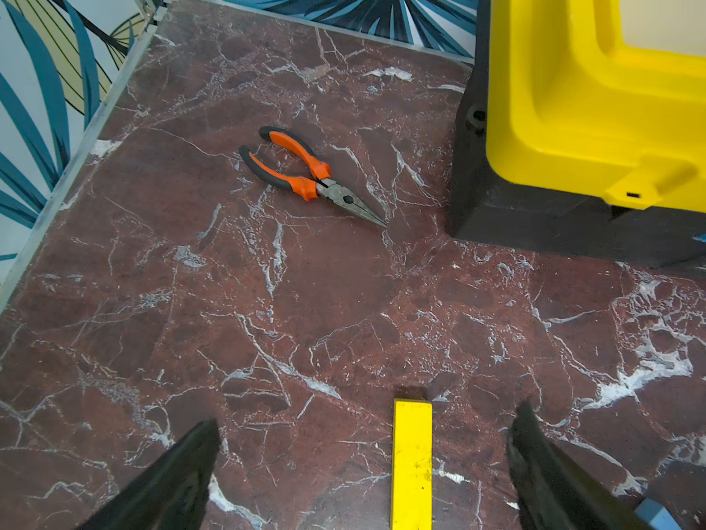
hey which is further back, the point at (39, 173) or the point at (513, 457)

point at (39, 173)

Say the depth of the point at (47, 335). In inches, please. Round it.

11

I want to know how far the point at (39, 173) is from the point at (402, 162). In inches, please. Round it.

16

